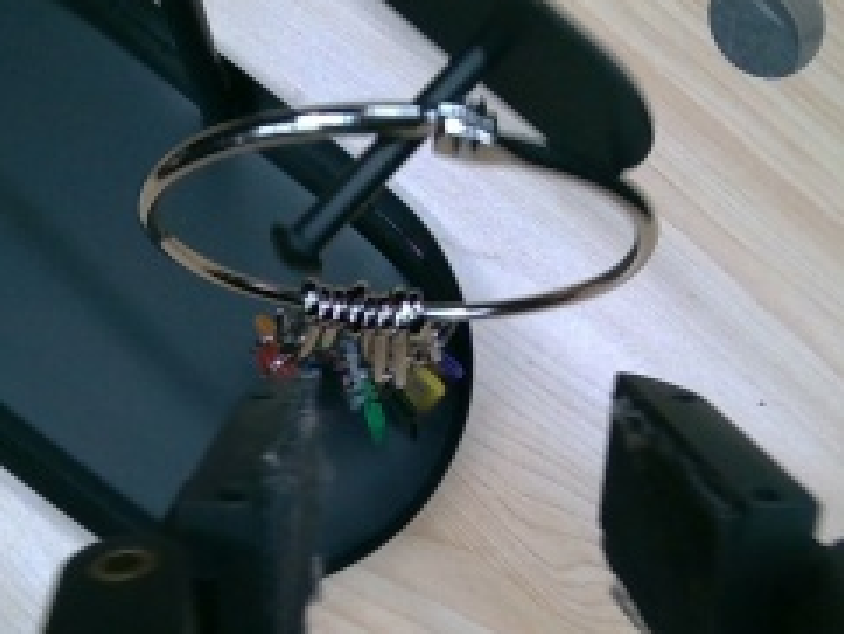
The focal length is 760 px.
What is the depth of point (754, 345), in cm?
30.5
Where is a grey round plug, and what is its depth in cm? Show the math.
Location: (765, 26)
Endpoints: (712, 35), (821, 35)
Size in pixels = 821 - 712 = 109 px
Actual size ~ 4.6 cm
Distance from the camera = focal length * actual size / size in pixels = 760 * 4.6 / 109 = 32.1 cm
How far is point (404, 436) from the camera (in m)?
0.29
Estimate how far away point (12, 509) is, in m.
0.28
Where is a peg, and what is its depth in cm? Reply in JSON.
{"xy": [351, 197], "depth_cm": 10.2}
